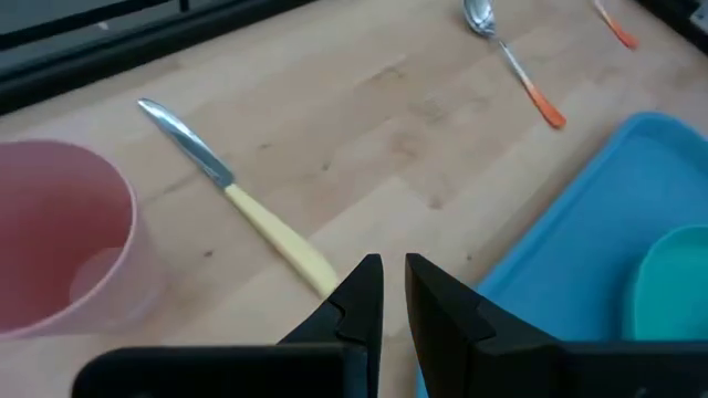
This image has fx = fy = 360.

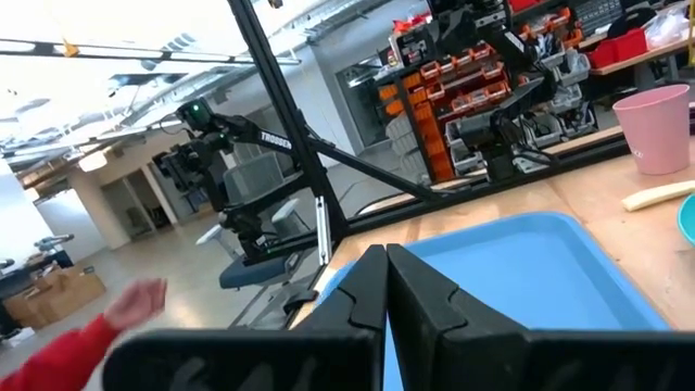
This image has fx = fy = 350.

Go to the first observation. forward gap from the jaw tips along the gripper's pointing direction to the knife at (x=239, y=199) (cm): 15.3
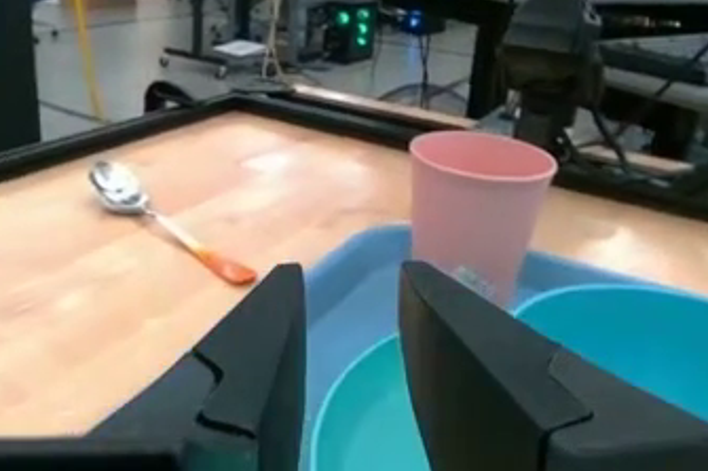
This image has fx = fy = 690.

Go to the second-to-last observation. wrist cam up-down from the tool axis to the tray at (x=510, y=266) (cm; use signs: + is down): 17.6
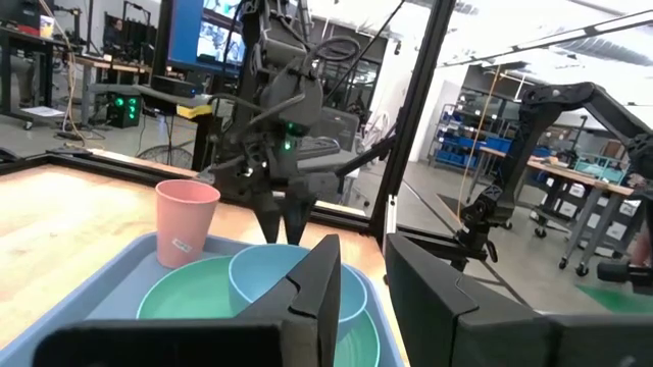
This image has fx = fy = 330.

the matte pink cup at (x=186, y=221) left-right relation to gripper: left
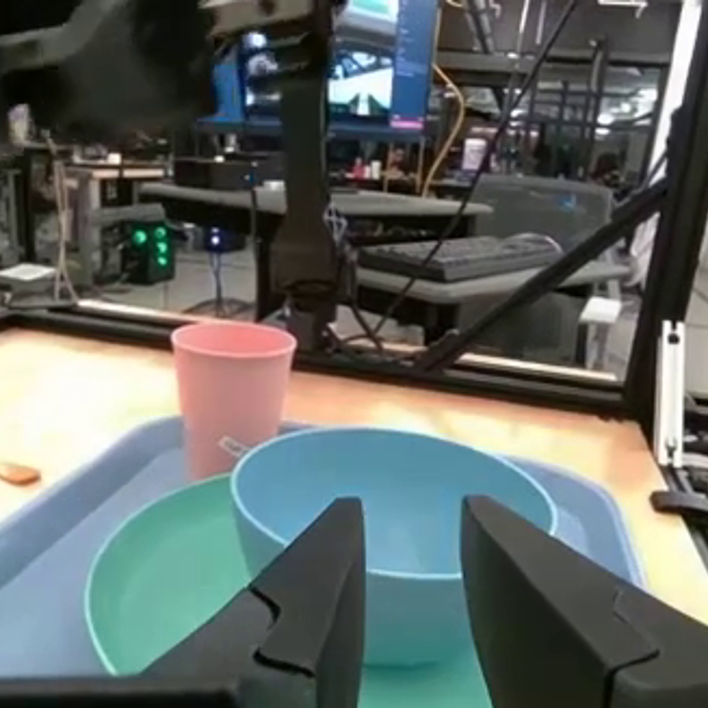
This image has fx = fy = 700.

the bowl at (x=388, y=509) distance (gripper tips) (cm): 27.8
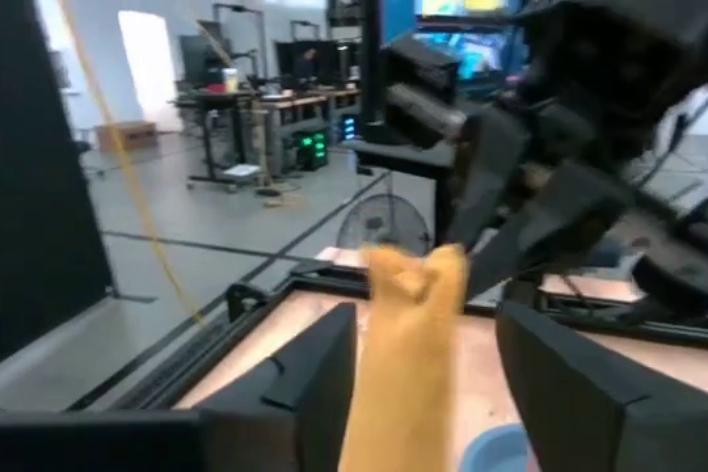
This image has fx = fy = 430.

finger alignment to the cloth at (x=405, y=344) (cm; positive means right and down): (-0.2, 3.0)
